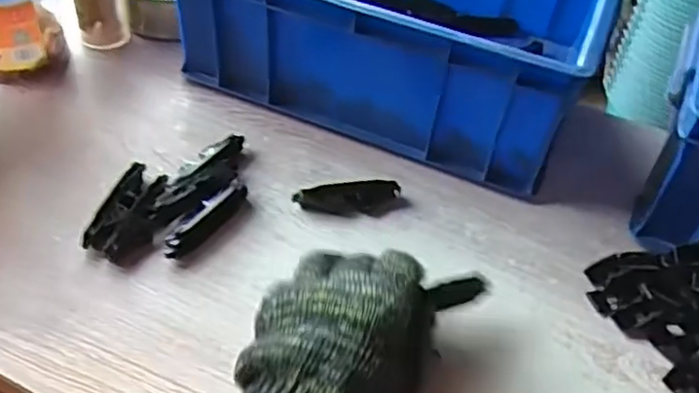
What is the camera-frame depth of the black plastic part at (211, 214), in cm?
47.5
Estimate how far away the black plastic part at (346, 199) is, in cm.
49.9
